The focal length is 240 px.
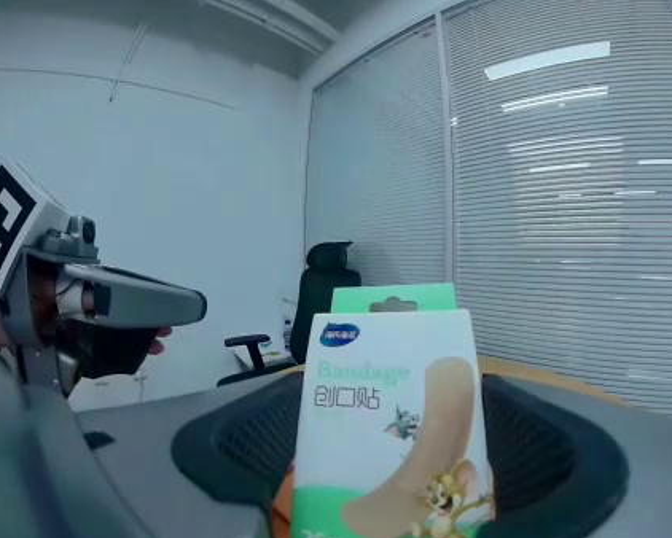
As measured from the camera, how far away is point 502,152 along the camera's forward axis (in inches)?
27.13

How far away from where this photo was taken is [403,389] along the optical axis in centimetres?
7.5

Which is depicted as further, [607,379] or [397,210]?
[397,210]

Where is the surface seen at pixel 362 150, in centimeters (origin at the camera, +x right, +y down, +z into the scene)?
(12.8, -67.9, 129.2)

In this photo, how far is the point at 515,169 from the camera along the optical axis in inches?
25.95

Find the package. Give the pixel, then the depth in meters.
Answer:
[387, 435], 0.067 meters

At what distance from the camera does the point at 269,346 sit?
1.709 metres

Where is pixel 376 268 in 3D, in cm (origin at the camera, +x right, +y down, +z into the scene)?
(20.8, -0.4, 123.5)

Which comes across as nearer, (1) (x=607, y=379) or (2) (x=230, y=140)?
(1) (x=607, y=379)

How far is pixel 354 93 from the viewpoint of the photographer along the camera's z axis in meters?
1.339

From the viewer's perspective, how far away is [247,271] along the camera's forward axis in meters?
1.765

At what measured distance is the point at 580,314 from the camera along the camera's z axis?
50.7 cm

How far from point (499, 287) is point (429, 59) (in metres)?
1.163

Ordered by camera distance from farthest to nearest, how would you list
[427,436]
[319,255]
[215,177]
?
[215,177]
[319,255]
[427,436]

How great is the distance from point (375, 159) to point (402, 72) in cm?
52.2

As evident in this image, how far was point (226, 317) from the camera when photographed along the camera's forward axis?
1699 mm

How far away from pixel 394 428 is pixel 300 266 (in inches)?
68.66

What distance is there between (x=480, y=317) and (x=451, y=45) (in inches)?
50.37
